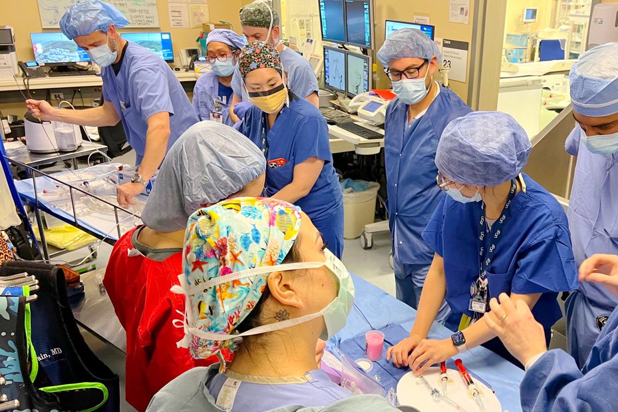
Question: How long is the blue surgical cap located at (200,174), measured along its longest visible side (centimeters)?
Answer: Roughly 36.0 cm.

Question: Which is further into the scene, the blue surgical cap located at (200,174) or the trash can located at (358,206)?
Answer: The trash can.

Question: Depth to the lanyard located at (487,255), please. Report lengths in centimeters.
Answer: Roughly 201.4 cm.

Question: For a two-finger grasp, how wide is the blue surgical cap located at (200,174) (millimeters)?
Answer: Roughly 202 mm.

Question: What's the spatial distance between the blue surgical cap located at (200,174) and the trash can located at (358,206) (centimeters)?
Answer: Roughly 218.0 cm.

